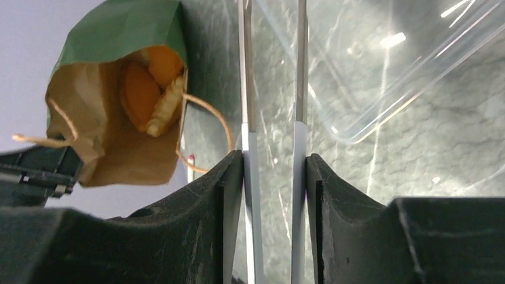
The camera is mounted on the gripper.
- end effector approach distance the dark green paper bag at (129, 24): 24.0 cm.
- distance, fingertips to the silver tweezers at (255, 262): 4.8 cm.
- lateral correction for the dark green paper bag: Left by 19.0 cm.
